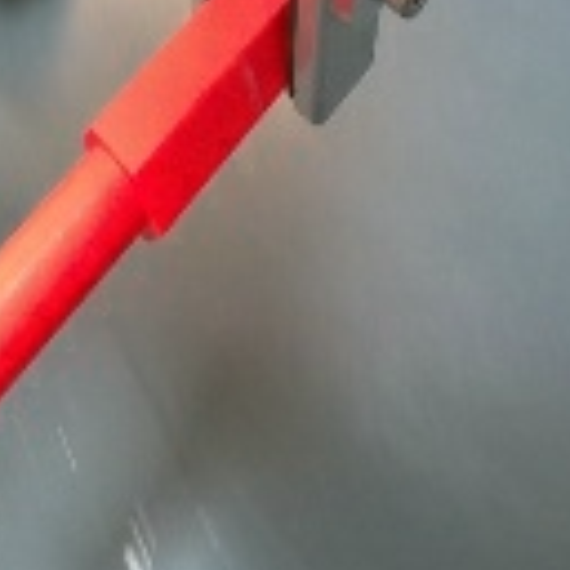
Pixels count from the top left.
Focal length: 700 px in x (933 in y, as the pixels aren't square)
Find which of the surface at 247,496 and the surface at 527,126 lies farther from the camera.
(1) the surface at 527,126 (2) the surface at 247,496
1
How far from the surface at 487,158 is the surface at 269,336?
(1) 8.7 cm (2) 18.9 cm
1
Say how far the surface at 291,532 is from the surface at 238,220.
(1) 7.4 cm (2) 4.8 cm (3) 11.5 cm
1
Could you tell me how far apart the surface at 189,483 and the surface at 527,126 really are?
(1) 14.2 cm (2) 30.0 cm
1
the surface at 189,483 further from lens than the surface at 487,158
(1) Yes (2) No
2
How much larger is the depth of the surface at 238,220 than that of the surface at 291,532?
(1) 3.2 cm (2) 2.0 cm
1
How far off is the surface at 269,336 from whoever took this picture?
(1) 21.1 cm (2) 9.9 cm
1
